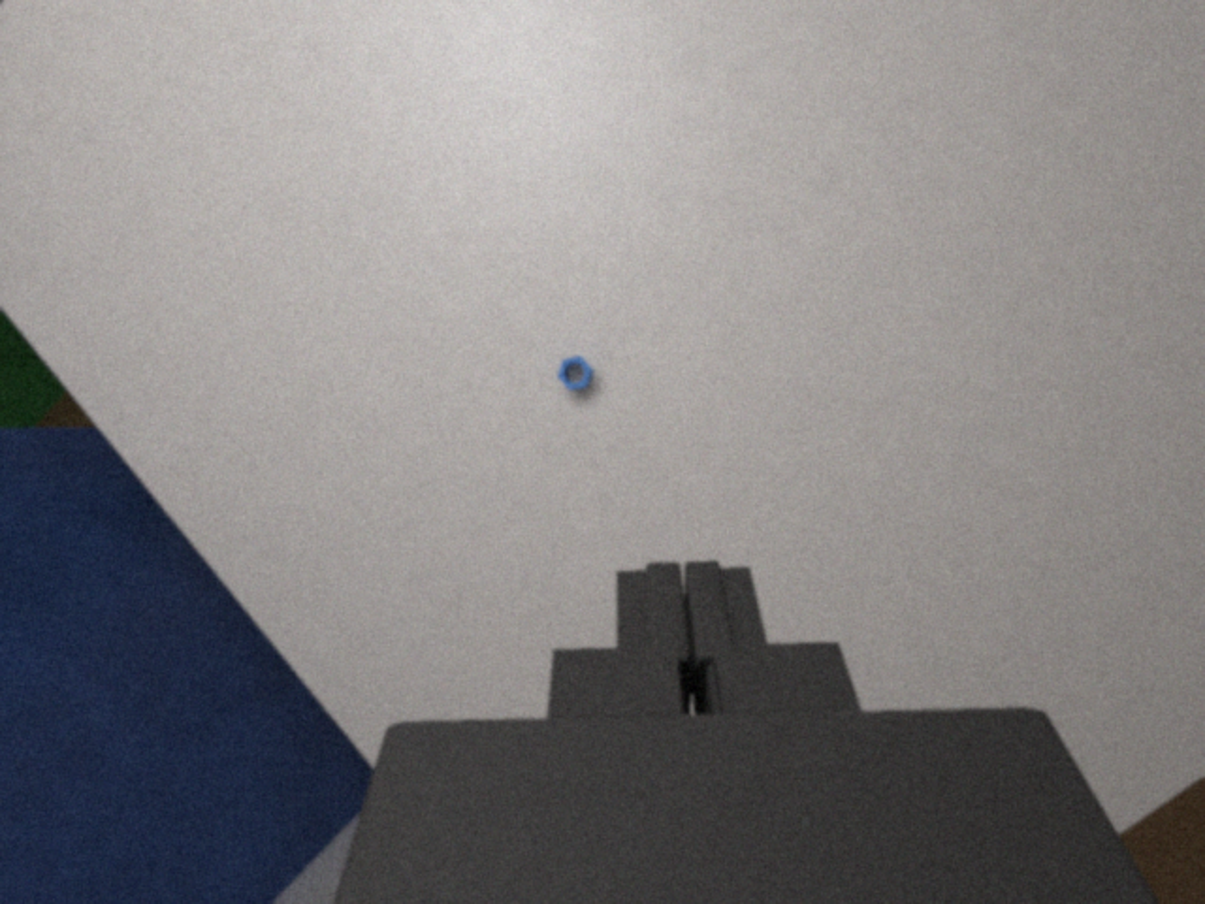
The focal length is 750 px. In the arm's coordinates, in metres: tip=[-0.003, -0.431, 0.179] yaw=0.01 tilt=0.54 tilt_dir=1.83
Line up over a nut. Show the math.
Nut: at (565, 373)
Spot straight below the gripper: (715, 493)
Error right in the image ≈ -0.075 m
Error up in the image ≈ 0.066 m
Image right, in the arm's axes = (cos(yaw), sin(yaw)) = (cos(0.01), sin(0.01)) = (1.000, 0.010)
Image up, in the arm's axes = (-sin(yaw), cos(yaw)) = (-0.010, 1.000)
Move = error right · image right + error up · image up = -0.075 · (1.000, 0.010) + 0.066 · (-0.010, 1.000) = (-0.076, 0.065) m
Goal = tip + move = (-0.003, -0.431) + (-0.076, 0.065) = (-0.079, -0.366) m
Length of the move = √((-0.076)² + 0.065²) = 0.100 m
Lined up already (within 0.02 m)? 0.100 ≥ 0.02, so no
